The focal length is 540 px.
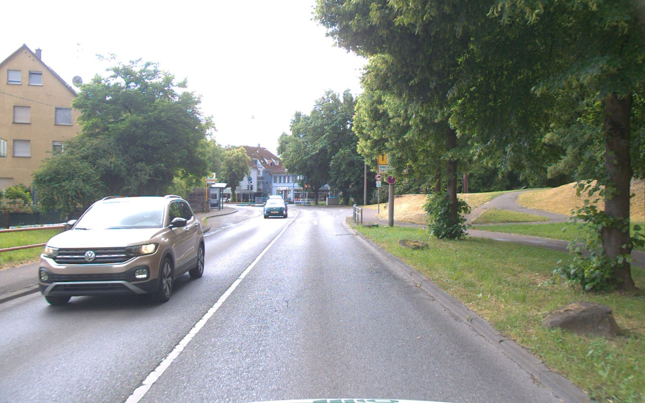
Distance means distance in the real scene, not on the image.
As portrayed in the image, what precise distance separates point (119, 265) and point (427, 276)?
5299 mm

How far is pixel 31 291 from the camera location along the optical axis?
885 centimetres

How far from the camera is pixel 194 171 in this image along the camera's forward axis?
27091 mm

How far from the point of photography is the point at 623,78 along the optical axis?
6439 mm

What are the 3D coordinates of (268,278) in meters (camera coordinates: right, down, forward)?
(-1.05, 1.42, 10.56)

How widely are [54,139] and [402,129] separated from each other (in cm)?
3470

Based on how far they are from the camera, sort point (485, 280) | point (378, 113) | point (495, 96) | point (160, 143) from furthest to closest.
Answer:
point (160, 143)
point (378, 113)
point (495, 96)
point (485, 280)

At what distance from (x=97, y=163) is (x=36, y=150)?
2434 cm

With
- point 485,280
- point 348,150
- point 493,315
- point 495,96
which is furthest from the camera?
point 348,150

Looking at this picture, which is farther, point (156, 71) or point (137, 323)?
point (156, 71)

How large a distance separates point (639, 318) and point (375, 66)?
6261mm

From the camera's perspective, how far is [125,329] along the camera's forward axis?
20.9 ft

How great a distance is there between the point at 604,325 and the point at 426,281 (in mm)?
4183

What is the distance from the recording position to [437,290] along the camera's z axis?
8.57m

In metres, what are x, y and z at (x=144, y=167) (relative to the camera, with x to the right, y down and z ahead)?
(-7.44, -1.34, 22.79)

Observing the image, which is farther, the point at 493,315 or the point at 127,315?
the point at 127,315

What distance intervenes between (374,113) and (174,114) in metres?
9.57

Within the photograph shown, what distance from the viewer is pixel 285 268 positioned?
1198cm

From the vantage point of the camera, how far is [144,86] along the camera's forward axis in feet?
82.1

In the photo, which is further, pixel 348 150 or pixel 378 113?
pixel 348 150

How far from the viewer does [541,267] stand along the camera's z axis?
37.2ft

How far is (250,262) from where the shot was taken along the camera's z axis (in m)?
13.0

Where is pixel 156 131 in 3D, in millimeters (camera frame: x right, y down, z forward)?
(-7303, -2953, 24011)
